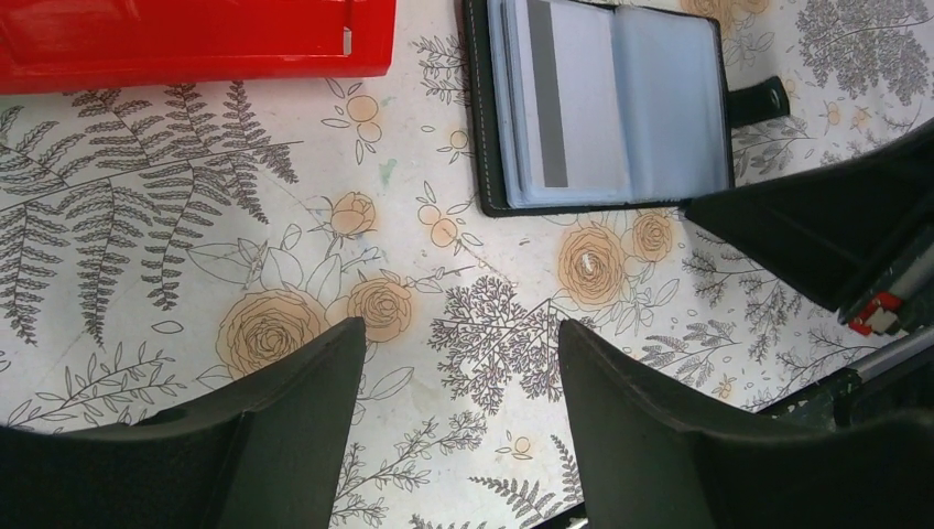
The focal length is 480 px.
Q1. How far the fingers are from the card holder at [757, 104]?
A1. 8.5 in.

